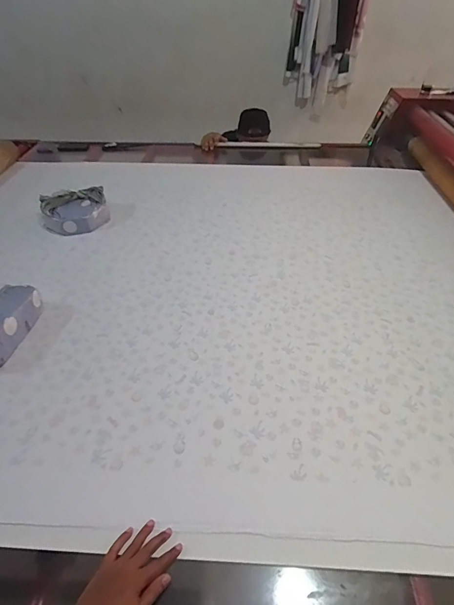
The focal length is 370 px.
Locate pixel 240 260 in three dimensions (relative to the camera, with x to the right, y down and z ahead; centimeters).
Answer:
(4.5, -14.2, 123.8)

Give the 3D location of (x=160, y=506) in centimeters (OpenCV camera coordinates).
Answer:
(-12.0, 36.8, 66.4)

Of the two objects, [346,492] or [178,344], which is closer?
[346,492]

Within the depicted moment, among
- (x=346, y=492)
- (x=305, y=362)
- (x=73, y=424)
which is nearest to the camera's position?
(x=346, y=492)

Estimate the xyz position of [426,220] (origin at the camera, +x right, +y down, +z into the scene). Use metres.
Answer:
(0.800, -0.329, 1.471)

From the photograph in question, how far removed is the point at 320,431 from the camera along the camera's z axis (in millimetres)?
777

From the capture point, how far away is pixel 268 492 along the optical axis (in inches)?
26.93

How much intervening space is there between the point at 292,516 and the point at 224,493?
12.6 cm

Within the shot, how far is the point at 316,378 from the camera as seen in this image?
87.6cm

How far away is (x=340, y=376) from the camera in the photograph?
88.3cm

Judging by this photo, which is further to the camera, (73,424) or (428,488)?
(73,424)

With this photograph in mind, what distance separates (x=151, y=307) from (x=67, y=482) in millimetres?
498

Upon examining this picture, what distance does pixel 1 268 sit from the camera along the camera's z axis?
1181mm

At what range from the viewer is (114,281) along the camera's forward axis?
3.886 ft

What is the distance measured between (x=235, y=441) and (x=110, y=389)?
32.0 cm

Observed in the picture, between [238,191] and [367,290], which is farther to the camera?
[238,191]

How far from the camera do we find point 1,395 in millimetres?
849

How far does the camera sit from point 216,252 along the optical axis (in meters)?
1.273

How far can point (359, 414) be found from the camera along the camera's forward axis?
0.804m

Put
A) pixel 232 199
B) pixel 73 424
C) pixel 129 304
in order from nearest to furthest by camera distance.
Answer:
1. pixel 73 424
2. pixel 129 304
3. pixel 232 199

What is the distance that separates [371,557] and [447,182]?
1.567m

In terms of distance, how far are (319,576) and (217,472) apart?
234 millimetres

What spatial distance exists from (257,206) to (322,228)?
1.046ft
